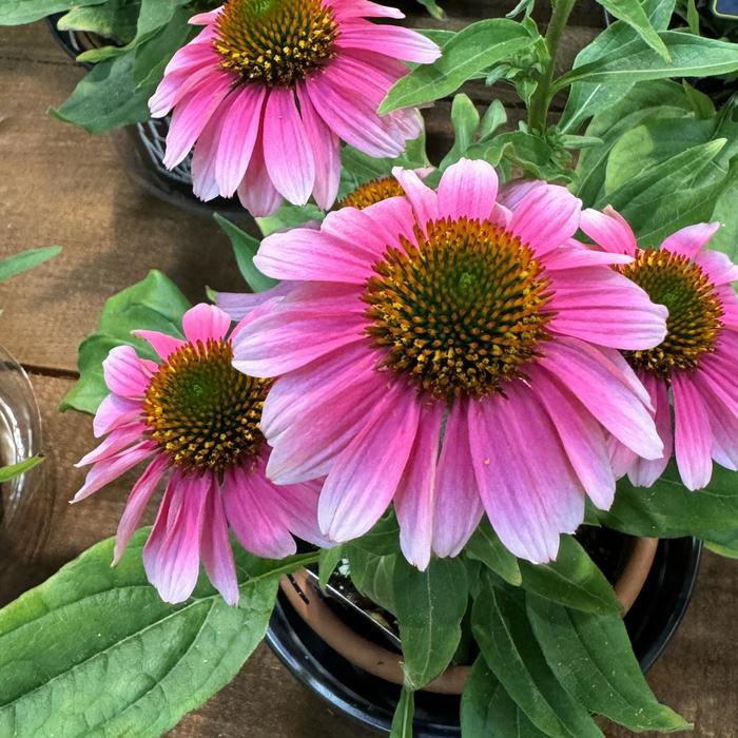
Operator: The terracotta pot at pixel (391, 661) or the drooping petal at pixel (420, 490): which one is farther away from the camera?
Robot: The terracotta pot.
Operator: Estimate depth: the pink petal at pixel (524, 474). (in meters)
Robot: About 0.298 m.
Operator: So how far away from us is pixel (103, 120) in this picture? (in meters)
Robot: About 0.564 m.
